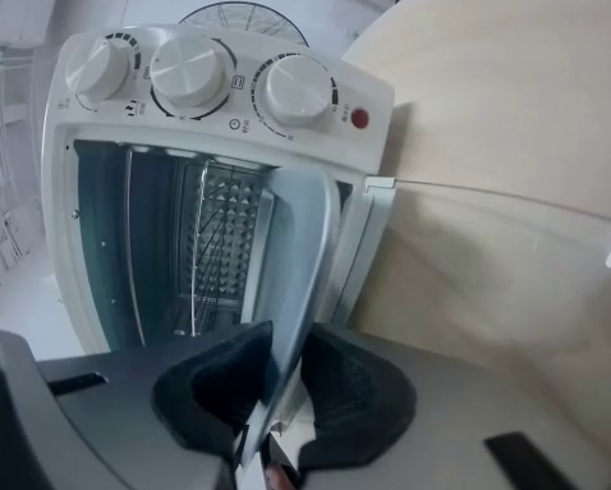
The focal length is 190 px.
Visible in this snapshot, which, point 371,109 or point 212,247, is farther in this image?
point 212,247

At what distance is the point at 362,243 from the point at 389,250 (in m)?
0.027

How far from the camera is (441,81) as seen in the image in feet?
0.310

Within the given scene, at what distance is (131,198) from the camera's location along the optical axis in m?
0.146

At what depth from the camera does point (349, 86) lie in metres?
0.100

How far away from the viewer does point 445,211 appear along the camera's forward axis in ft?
0.332

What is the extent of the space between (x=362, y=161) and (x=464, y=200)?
6.8 centimetres

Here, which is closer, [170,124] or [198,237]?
[170,124]

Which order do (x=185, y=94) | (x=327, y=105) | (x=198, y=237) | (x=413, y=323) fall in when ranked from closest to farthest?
(x=185, y=94), (x=327, y=105), (x=413, y=323), (x=198, y=237)

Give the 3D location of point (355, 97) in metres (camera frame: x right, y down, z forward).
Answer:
(0.035, -0.094, 0.104)

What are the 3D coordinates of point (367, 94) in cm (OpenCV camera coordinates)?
(4.3, -9.9, 10.5)

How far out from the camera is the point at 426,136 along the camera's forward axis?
113mm

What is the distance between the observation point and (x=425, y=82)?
108 millimetres

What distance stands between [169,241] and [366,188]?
0.363 meters

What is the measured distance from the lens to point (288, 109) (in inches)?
3.38

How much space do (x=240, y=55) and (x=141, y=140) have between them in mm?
80

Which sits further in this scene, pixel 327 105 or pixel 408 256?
pixel 408 256

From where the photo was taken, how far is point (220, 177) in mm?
323

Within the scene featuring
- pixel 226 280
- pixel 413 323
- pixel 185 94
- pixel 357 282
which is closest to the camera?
pixel 185 94

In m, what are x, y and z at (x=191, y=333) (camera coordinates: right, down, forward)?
(-0.215, 0.173, 0.318)

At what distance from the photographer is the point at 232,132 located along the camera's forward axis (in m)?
0.095

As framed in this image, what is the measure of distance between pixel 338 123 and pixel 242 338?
0.429ft

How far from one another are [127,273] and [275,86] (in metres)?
0.231
